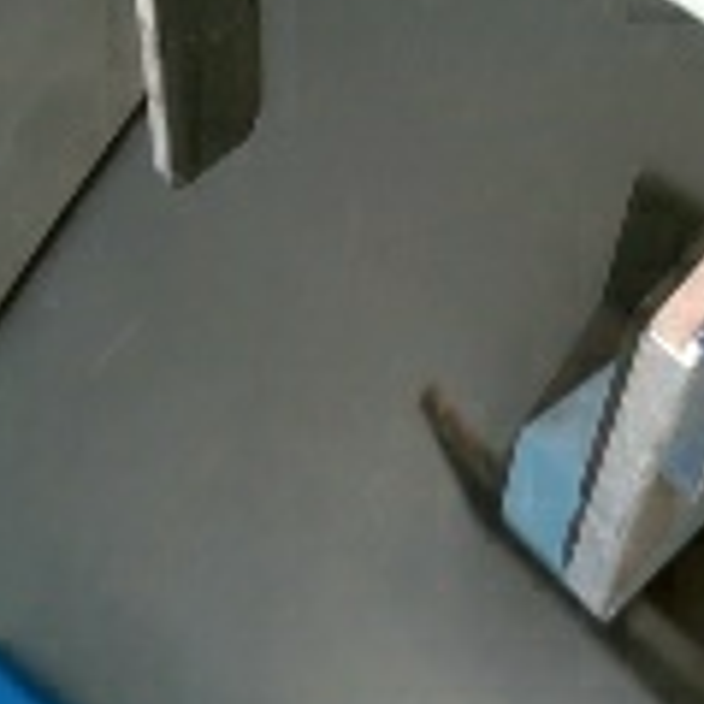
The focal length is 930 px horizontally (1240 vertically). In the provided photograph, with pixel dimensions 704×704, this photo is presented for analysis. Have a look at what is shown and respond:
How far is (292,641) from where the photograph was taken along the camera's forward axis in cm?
35.5

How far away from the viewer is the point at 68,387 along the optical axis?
444mm

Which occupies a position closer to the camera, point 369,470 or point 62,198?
point 369,470

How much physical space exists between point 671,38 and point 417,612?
206 mm

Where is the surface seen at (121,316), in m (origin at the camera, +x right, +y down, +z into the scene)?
(-0.111, -0.012, 0.448)

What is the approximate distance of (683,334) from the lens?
4.15 inches

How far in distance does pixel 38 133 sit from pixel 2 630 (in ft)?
0.614

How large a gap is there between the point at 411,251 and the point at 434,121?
5.0 cm

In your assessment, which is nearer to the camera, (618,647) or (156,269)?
(618,647)

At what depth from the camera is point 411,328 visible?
1.276ft

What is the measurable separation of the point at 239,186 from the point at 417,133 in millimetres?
87

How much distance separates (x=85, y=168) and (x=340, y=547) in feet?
0.710

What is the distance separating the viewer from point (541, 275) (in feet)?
1.235

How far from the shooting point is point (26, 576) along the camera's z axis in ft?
1.353

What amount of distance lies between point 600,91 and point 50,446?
0.273m

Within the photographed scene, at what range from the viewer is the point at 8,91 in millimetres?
466

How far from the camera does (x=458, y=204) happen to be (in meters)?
0.403

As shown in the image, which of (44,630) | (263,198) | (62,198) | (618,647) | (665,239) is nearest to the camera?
(618,647)

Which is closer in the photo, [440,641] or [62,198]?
[440,641]

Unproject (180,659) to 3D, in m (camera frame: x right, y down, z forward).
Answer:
(-0.070, 0.094, 0.369)

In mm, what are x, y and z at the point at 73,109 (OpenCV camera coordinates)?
(-140, -90, 476)

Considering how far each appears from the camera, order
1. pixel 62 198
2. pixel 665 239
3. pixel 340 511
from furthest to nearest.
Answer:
pixel 62 198 → pixel 340 511 → pixel 665 239

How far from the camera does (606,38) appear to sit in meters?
0.407
